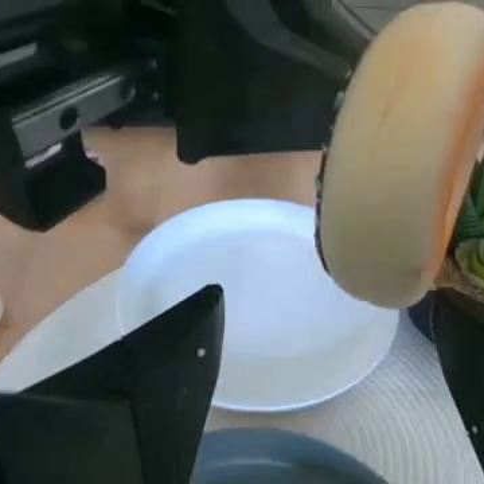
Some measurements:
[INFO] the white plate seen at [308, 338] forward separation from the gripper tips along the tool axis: 162 mm
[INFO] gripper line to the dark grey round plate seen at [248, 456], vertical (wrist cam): 131 mm down
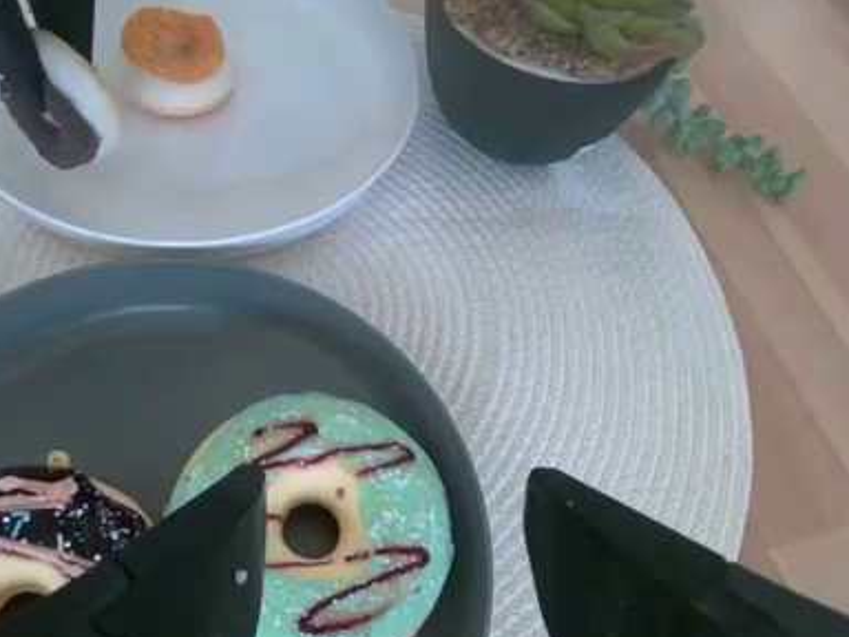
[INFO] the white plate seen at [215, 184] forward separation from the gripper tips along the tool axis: 205 mm
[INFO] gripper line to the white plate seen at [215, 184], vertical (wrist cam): 32 mm up
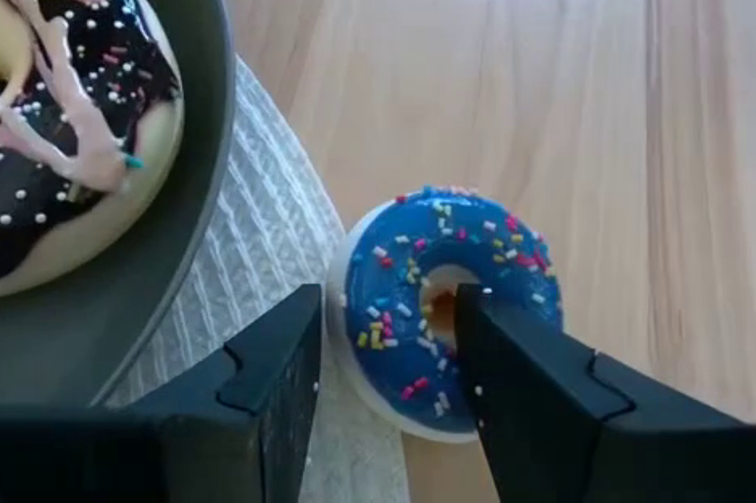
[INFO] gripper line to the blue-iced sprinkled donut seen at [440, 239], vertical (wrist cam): 17 mm up
